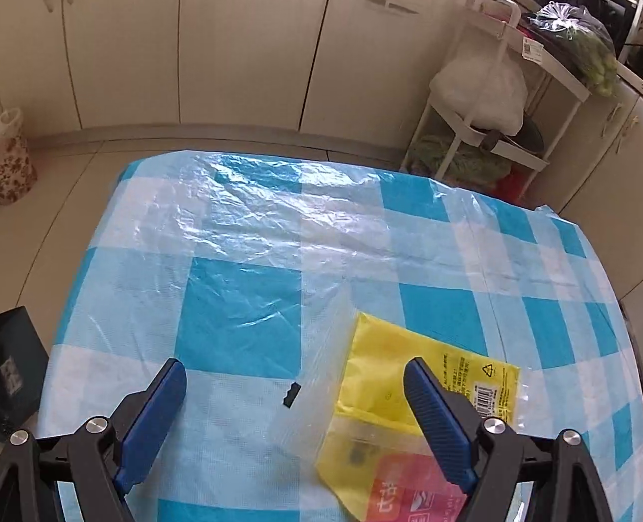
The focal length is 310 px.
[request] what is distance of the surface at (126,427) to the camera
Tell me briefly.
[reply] Depth: 0.063 m.
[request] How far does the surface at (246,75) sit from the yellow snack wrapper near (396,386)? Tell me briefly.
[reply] It comes to 0.830 m.
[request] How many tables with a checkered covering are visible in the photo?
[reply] One table
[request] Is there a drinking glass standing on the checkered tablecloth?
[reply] No, there is no drinking glass on the tablecloth.
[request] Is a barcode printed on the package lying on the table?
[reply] Yes, it is.
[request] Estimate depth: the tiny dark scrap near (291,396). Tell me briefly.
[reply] 0.113 m.
